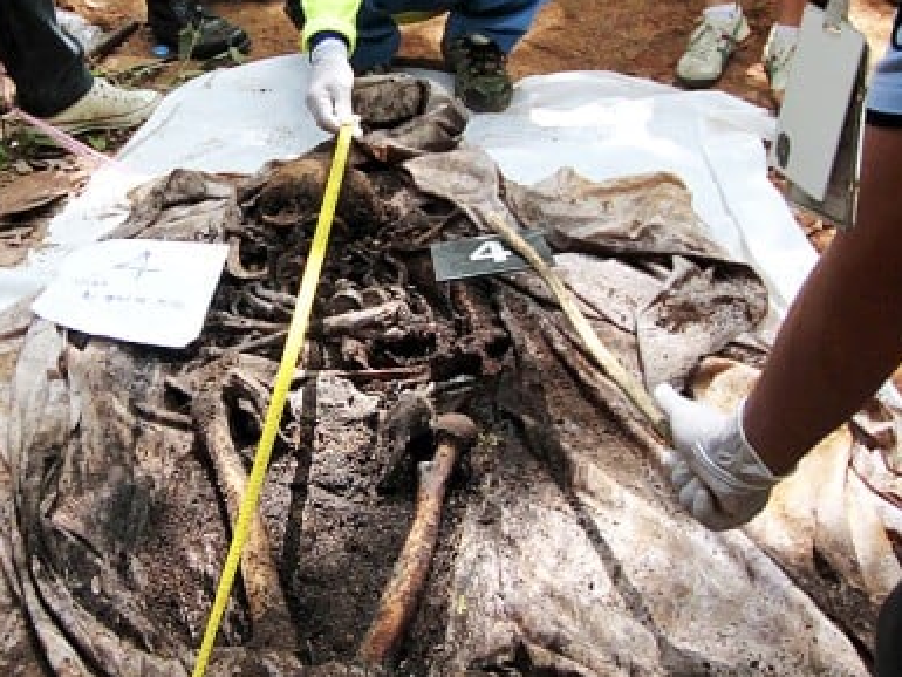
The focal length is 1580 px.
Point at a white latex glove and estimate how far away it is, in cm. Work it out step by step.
Location: (711, 460)
Edges: (664, 383), (748, 523)
Apparent size = sqrt((748 - 664)^2 + (523 - 383)^2) = 163 px
Real size ≈ 13.3 cm
Distance = focal length * real size / apparent size = 1580 * 13.3 / 163 = 128.9 cm
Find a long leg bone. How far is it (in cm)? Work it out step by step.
Location: (256, 537)
Edges: (205, 392), (282, 650)
Apparent size = sqrt((282 - 205)^2 + (650 - 392)^2) = 269 px
Real size ≈ 25.0 cm
Distance = focal length * real size / apparent size = 1580 * 25.0 / 269 = 146.8 cm
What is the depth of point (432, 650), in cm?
140.6
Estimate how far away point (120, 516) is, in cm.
155.0
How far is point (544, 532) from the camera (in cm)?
151.1
